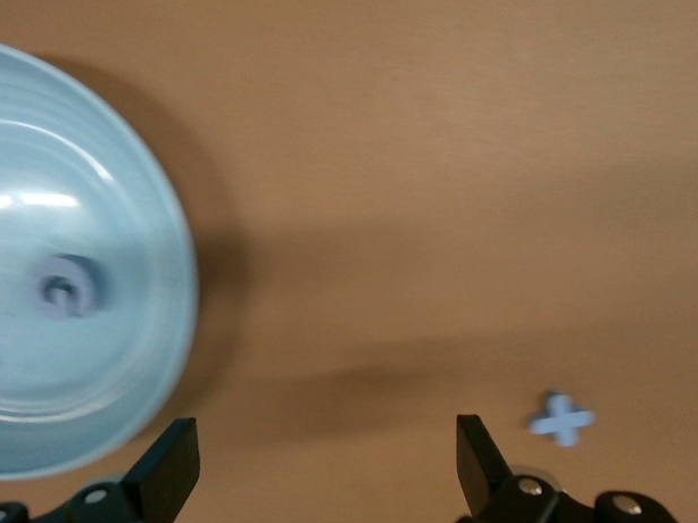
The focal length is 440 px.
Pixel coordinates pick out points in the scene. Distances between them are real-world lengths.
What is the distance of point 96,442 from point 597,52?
0.295 m

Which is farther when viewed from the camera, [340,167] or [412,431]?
[412,431]

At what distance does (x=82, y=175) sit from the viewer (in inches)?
8.05

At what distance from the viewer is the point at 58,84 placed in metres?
0.182

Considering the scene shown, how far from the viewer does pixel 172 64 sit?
0.661 feet

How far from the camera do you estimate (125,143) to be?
0.621 ft

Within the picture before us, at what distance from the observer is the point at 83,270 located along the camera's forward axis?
0.206 m

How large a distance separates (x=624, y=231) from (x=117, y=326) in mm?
253

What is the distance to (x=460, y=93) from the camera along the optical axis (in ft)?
0.662

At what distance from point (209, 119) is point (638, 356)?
0.243 m

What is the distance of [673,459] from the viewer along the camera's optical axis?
0.231 m

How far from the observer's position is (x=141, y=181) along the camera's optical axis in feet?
0.654

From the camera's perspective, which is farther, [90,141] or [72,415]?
[72,415]

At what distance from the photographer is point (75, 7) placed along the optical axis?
0.198 metres

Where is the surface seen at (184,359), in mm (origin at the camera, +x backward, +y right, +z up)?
(-227, -84, -51)

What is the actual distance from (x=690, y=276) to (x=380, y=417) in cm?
17.2

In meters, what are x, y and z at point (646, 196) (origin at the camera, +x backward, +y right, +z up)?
(-0.208, 0.143, 0.032)

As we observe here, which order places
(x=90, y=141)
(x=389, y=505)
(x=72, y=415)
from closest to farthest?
(x=90, y=141) < (x=72, y=415) < (x=389, y=505)

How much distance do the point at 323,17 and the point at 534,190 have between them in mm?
126

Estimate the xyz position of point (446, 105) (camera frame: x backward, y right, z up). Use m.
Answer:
(-0.203, 0.045, 0.072)

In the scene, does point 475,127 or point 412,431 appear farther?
point 412,431

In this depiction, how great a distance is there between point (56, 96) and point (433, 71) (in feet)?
0.545

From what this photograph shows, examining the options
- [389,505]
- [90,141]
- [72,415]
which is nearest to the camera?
[90,141]
